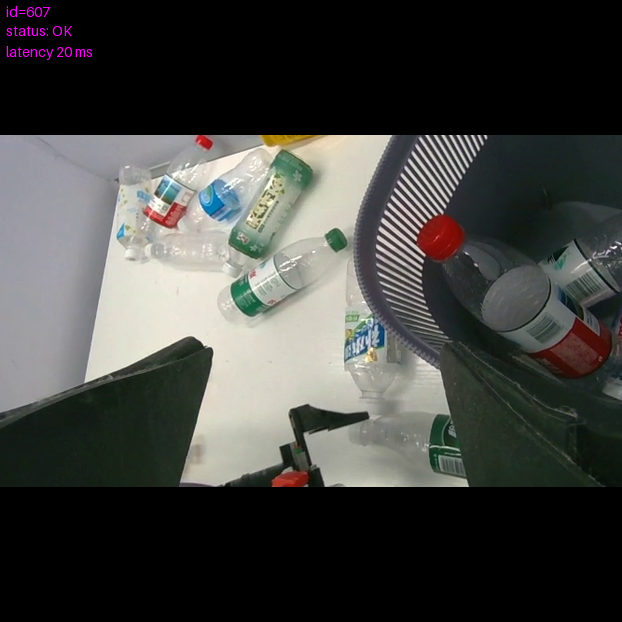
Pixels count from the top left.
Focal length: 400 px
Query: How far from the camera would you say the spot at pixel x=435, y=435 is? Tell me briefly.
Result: About 17.0 inches from the camera.
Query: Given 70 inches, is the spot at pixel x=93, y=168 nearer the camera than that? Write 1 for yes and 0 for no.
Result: 1
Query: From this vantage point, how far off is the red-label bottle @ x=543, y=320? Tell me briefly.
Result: I'd say 11.9 inches.
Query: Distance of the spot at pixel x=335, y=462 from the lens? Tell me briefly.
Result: The depth is 21.8 inches.
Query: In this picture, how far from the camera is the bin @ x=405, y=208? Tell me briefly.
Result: Looks like 10.9 inches.
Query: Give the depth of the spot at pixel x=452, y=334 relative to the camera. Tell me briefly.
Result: 12.5 inches or so.
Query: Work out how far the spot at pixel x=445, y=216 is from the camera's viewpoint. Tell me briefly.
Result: Roughly 11.3 inches.
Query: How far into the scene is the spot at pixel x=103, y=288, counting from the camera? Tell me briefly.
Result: The camera is 36.4 inches from the spot at pixel x=103, y=288.
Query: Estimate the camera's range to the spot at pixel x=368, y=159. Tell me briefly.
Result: Approximately 23.9 inches.
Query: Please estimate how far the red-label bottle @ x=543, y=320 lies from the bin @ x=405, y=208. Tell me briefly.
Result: Around 5.6 inches, point to point.
